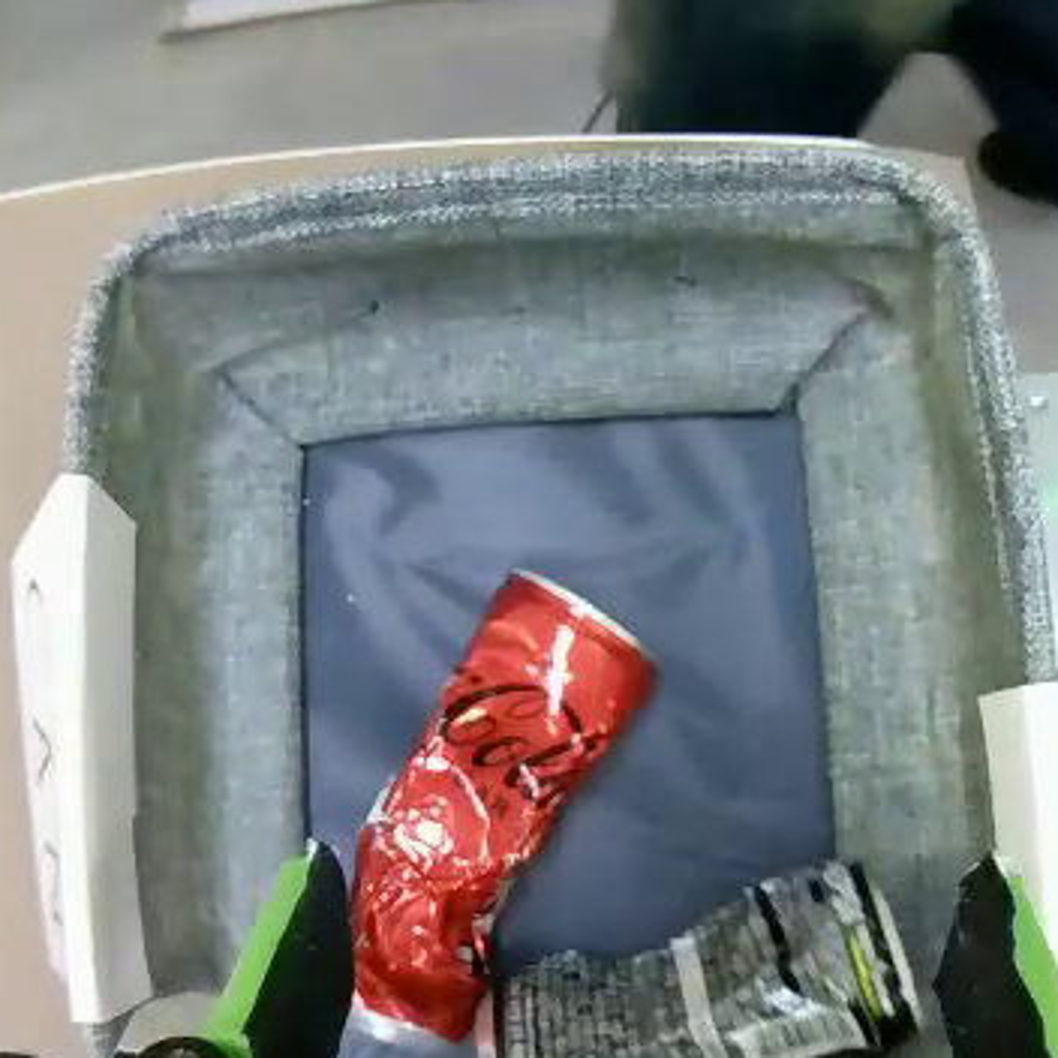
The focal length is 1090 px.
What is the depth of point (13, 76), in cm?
136.2
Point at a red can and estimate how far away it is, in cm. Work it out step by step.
Location: (482, 837)
Opposite edges: (371, 1015), (586, 606)
Apparent size = sqrt((586 - 371)^2 + (1015 - 606)^2) = 462 px
Real size ≈ 12.2 cm
Distance = focal length * real size / apparent size = 1090 * 12.2 / 462 = 28.8 cm
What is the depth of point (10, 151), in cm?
133.8
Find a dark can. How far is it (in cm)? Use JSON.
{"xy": [707, 1005], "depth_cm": 26.1}
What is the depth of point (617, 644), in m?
0.281
